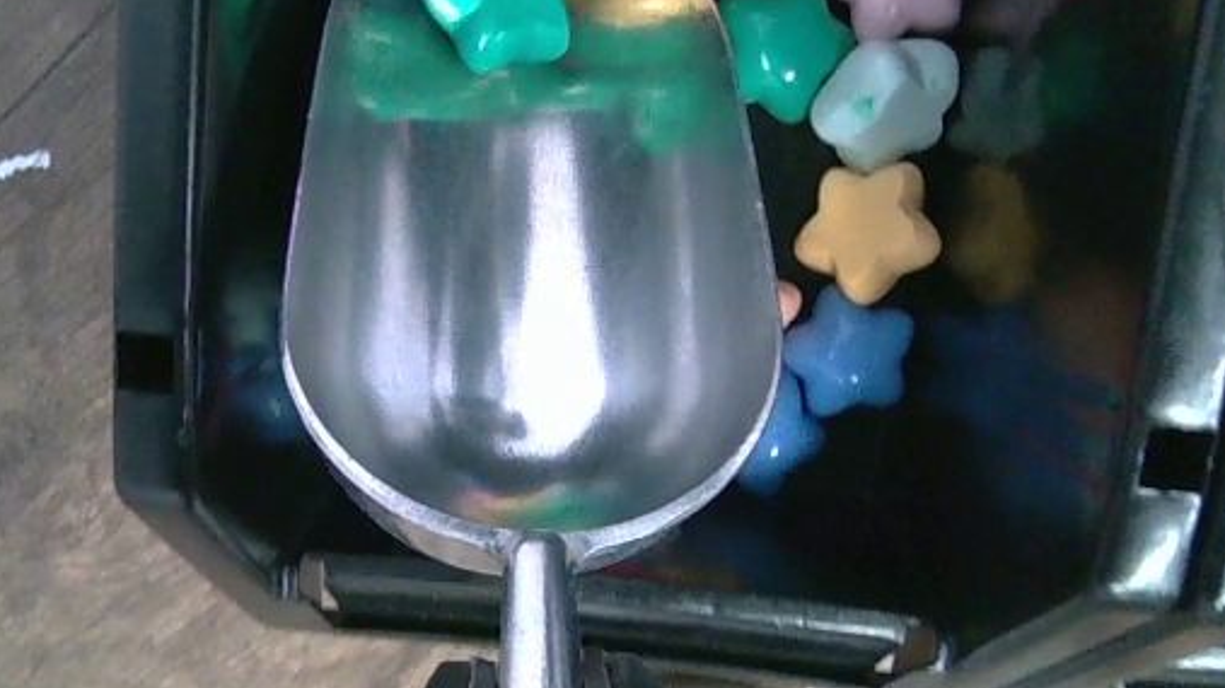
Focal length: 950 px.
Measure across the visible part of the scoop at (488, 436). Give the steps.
True span ~ 4.8 cm
Edges: (308, 430), (749, 447)
Span in pixels = sqrt((749 - 308)**2 + (447 - 430)**2) = 441 px
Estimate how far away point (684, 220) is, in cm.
11.9
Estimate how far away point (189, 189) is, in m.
0.104
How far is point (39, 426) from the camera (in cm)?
19.3
